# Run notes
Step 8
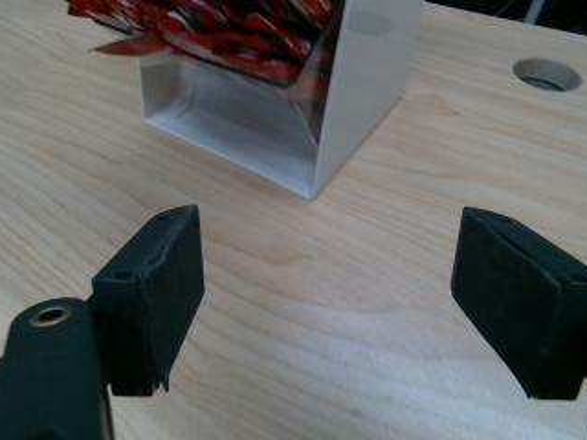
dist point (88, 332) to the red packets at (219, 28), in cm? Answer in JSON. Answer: {"estimate_cm": 13.9}
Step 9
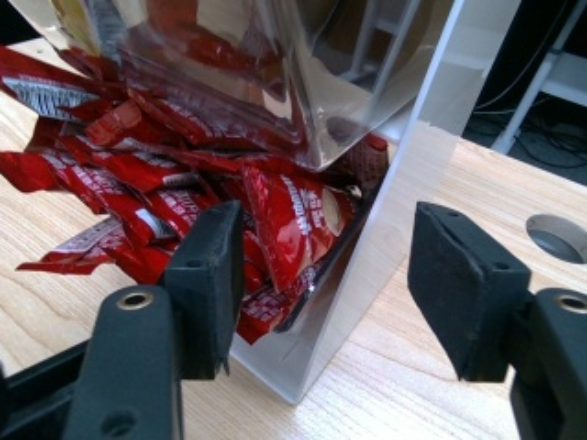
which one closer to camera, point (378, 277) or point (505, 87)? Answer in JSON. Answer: {"estimate": "point (378, 277)"}
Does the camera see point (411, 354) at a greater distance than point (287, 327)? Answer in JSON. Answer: {"estimate": true}
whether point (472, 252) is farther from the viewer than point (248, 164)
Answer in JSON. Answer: {"estimate": false}
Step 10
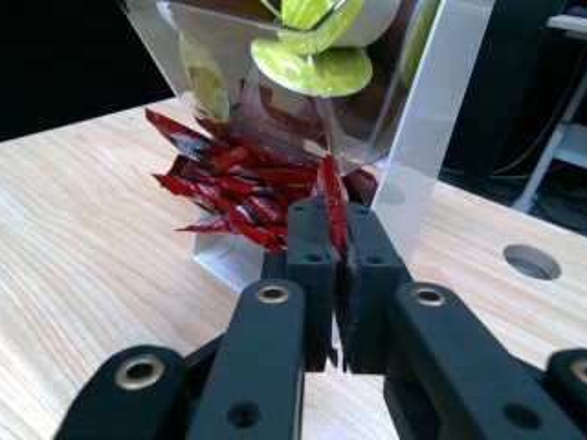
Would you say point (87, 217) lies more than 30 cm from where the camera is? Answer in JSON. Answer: {"estimate": true}
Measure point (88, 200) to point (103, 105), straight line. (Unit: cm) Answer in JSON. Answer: {"estimate_cm": 73.7}
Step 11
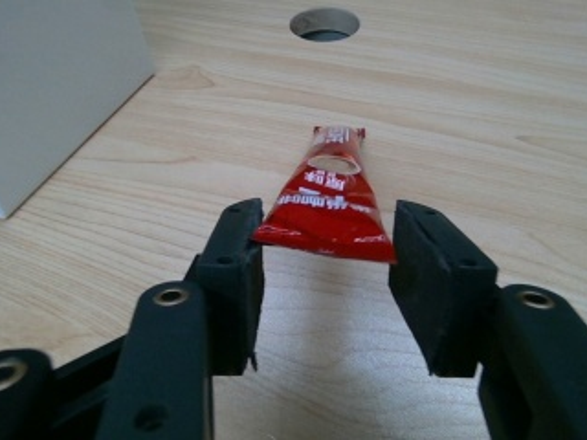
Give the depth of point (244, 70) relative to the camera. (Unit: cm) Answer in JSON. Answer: {"estimate_cm": 25.1}
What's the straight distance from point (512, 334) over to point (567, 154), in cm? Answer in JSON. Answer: {"estimate_cm": 17.5}
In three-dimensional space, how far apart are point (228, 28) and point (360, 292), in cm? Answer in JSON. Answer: {"estimate_cm": 22.2}
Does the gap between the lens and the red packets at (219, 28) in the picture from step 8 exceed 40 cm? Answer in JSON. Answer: {"estimate": false}
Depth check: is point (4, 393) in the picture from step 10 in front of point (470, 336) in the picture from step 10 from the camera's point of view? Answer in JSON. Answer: {"estimate": false}
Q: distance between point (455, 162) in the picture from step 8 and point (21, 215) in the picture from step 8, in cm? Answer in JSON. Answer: {"estimate_cm": 25.5}
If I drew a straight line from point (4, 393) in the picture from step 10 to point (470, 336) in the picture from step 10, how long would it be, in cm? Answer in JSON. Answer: {"estimate_cm": 26.6}
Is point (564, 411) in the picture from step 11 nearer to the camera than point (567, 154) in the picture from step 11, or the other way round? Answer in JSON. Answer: {"estimate": "point (564, 411) in the picture from step 11"}
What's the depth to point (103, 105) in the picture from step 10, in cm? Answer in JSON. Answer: {"estimate_cm": 100.8}
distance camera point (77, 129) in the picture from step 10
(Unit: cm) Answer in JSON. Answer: {"estimate_cm": 51.3}
